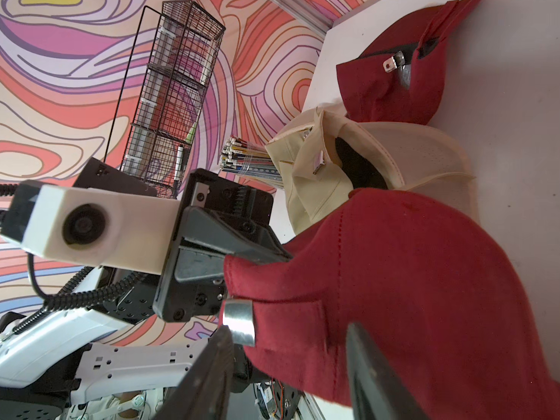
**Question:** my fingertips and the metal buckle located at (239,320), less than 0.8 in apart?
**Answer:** No

